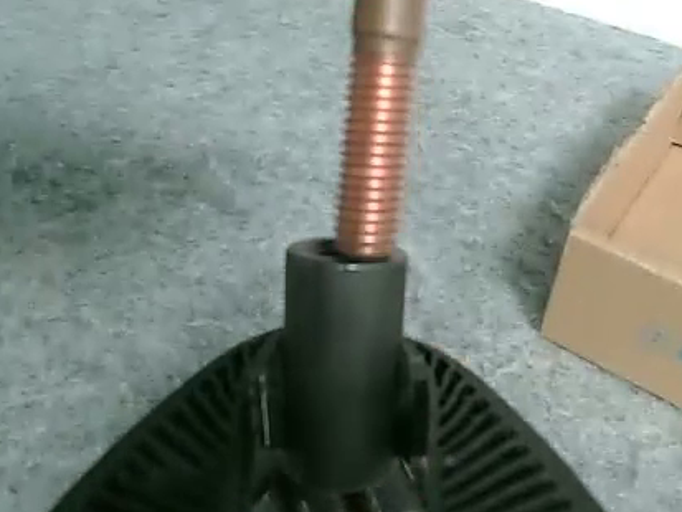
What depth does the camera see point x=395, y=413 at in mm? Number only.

121

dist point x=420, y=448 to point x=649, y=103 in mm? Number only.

315

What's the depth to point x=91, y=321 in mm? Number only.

259

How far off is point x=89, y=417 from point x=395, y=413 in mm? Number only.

141

